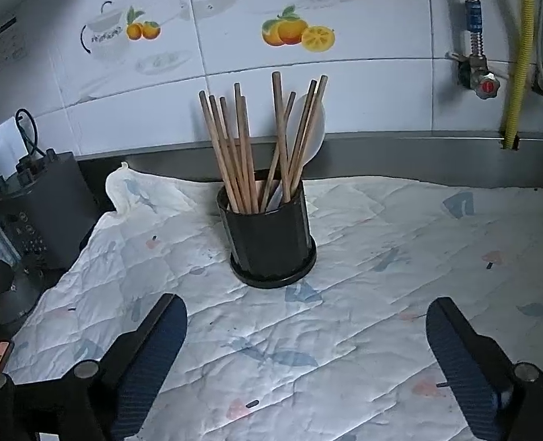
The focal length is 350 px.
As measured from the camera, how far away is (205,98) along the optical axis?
41.5 cm

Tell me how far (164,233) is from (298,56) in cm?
34.6

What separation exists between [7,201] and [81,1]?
0.35 m

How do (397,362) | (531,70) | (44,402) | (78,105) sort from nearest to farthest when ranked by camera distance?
1. (44,402)
2. (397,362)
3. (531,70)
4. (78,105)

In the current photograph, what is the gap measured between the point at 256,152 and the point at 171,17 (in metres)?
0.25

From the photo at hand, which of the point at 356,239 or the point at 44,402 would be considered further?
the point at 356,239

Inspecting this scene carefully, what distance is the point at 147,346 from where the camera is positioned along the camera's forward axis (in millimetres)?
86

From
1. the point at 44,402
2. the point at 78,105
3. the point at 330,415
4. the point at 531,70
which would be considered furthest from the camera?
the point at 78,105

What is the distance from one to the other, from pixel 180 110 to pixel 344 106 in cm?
26.3

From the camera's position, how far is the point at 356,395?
289 millimetres

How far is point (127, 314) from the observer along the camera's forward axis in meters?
0.42

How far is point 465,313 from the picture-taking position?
33.2cm

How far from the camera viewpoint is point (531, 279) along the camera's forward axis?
1.088 feet

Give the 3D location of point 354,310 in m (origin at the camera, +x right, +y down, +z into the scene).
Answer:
(0.091, 0.102, 0.373)

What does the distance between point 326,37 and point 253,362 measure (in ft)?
1.34

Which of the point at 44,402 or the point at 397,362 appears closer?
the point at 44,402

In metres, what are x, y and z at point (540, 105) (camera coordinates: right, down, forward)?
(0.392, -0.166, 0.380)

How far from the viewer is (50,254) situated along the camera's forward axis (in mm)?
509

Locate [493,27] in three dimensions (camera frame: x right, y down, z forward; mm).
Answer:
(291, -257, 342)

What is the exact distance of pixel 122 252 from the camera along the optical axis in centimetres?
53.4

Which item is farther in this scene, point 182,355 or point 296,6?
point 296,6

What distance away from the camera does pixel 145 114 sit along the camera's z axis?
1.828 ft

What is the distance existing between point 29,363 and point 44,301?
0.12 meters
